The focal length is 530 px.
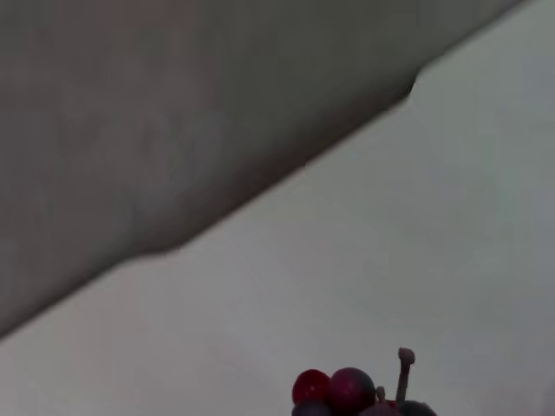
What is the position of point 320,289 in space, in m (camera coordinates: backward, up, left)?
(-0.441, -0.067, -0.041)

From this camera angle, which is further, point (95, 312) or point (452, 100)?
point (452, 100)

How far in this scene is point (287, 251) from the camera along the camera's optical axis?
1.523 feet

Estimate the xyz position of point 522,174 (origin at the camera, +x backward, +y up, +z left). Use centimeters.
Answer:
(-49.4, 3.3, -23.2)

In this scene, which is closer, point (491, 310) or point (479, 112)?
point (491, 310)

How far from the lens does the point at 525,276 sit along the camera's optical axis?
434 mm

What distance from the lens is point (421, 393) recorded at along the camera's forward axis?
1.257ft

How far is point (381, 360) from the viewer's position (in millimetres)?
399

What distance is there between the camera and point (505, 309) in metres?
0.42

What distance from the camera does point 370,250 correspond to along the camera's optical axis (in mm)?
459

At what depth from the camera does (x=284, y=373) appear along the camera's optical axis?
1.307 ft

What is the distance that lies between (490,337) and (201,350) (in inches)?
8.71

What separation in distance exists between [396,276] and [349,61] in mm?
196

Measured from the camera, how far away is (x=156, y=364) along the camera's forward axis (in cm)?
40.9

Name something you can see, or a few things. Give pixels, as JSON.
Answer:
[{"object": "top grapes", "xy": [350, 392]}]

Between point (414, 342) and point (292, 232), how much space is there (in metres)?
0.14

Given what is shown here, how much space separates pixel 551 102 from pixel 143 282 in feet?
1.43

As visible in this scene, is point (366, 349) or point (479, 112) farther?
point (479, 112)
